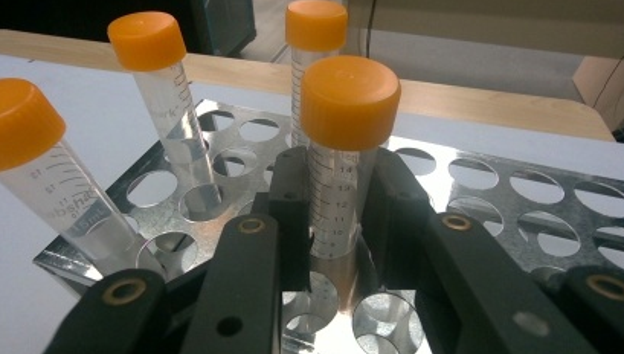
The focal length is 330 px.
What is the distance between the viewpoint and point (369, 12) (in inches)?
50.84

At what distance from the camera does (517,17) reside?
1.16 m

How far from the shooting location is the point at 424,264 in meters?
0.08

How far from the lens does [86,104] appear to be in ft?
1.00

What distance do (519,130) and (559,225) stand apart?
19.3cm

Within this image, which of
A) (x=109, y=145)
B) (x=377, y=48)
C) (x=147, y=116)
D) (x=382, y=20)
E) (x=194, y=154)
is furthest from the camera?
(x=377, y=48)

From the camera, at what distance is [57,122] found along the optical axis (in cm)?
7.6

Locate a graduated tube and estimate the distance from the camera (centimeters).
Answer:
[339,157], 6.6 centimeters

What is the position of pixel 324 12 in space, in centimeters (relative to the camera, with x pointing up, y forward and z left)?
(5.3, 10.8, -0.4)

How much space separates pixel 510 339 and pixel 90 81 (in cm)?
40.3

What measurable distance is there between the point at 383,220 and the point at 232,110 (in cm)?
11.0

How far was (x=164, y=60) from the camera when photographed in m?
0.10

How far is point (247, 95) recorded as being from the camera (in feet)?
1.03

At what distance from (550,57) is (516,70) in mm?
322

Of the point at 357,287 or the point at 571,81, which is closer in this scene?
the point at 357,287

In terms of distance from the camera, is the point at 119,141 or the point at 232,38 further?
the point at 232,38

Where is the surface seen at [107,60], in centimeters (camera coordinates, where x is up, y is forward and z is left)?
(14.8, 41.7, 25.9)

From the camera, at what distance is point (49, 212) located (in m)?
0.09
